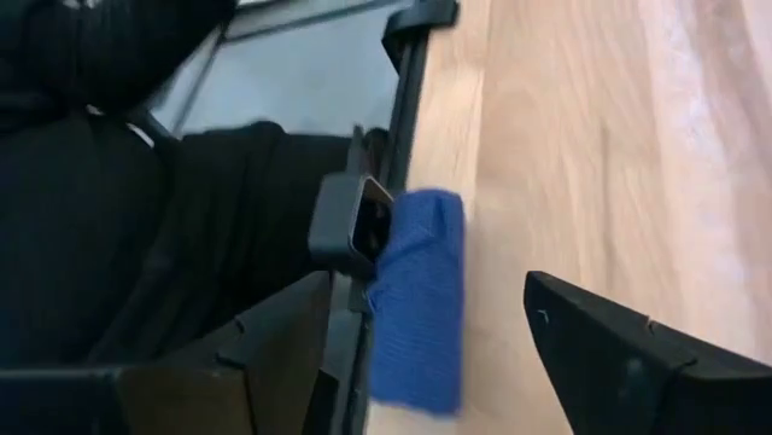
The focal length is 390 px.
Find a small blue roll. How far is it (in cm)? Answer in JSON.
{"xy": [416, 290], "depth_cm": 17.7}
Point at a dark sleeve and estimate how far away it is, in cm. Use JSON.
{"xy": [103, 52], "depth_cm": 38.8}
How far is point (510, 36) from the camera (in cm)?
26.2
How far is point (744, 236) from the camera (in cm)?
16.6
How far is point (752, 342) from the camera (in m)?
0.151
